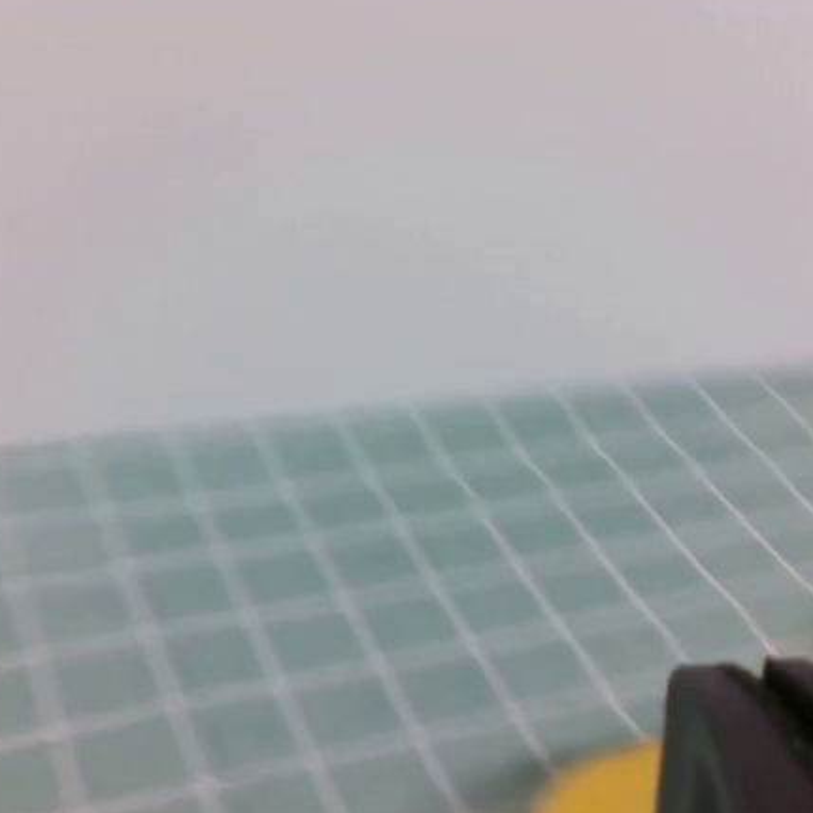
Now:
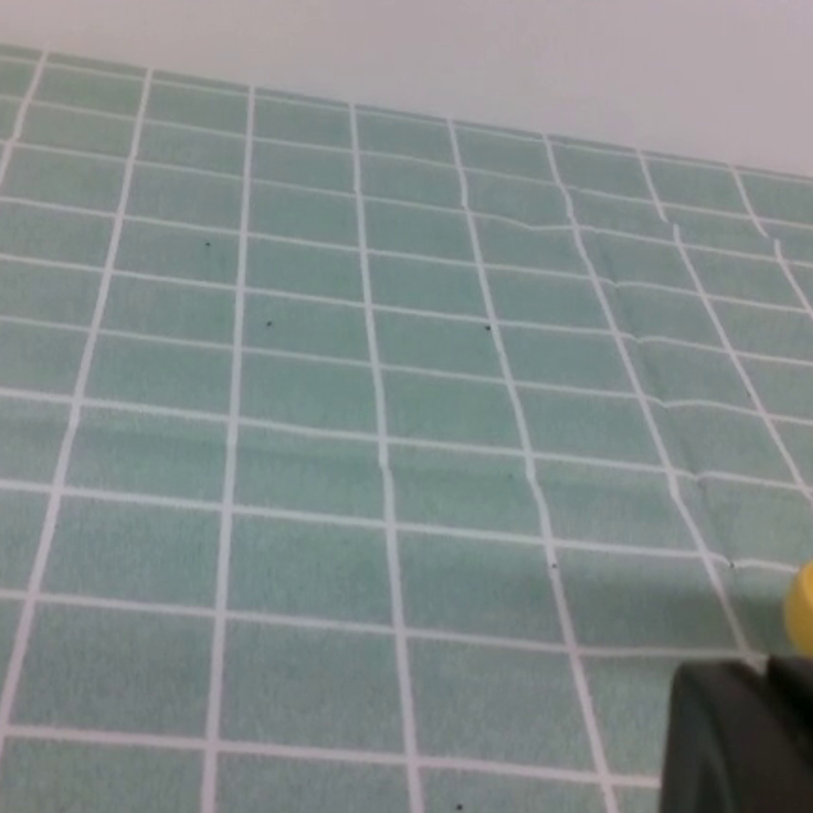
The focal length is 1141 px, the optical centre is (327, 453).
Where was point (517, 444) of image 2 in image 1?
out of view
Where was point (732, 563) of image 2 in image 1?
out of view
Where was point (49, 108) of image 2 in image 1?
out of view
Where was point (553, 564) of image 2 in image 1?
out of view
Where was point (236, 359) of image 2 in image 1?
out of view
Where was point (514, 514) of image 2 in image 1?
out of view
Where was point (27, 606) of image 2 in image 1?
out of view
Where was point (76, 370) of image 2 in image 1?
out of view
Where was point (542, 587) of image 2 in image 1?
out of view
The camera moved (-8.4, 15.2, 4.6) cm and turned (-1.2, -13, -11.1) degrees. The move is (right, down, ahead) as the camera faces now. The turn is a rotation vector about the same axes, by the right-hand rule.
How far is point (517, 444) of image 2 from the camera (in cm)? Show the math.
Match in image 1: out of view, so can't triangulate
Depth ≈ 38.2 cm
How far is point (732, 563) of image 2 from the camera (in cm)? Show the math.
Match in image 1: out of view, so can't triangulate
Depth ≈ 35.8 cm
